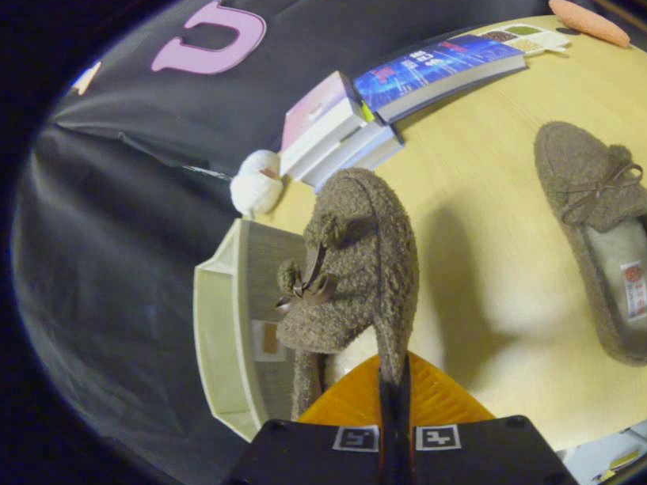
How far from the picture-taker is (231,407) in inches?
12.11

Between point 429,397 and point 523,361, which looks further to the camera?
point 523,361

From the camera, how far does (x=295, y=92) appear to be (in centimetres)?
66.2

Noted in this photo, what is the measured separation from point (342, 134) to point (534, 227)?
0.29 metres

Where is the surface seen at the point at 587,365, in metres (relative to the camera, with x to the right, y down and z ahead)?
(0.214, 0.123, 0.107)

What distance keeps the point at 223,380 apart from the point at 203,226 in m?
0.63

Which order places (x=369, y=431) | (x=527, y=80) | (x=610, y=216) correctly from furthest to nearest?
(x=527, y=80), (x=610, y=216), (x=369, y=431)

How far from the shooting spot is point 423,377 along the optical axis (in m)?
0.10

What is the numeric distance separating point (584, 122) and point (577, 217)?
19.3cm

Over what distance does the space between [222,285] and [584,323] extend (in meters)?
0.47

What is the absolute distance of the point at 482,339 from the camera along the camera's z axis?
19.6cm

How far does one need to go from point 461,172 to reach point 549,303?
19.8 centimetres

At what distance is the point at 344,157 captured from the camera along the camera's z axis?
1.244 ft

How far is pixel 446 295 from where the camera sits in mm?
240

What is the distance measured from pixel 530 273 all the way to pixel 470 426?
19.6cm

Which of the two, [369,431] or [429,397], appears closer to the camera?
[369,431]

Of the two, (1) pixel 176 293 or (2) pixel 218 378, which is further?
(1) pixel 176 293

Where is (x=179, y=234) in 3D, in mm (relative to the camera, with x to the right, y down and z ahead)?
(-481, -37, 758)

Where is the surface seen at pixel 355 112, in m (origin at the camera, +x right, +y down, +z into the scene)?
(0.032, -0.209, 0.321)

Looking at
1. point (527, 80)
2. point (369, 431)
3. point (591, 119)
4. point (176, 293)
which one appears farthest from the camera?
point (176, 293)

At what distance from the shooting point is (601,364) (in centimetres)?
9.5

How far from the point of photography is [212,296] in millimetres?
385

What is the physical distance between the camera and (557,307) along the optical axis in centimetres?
14.9
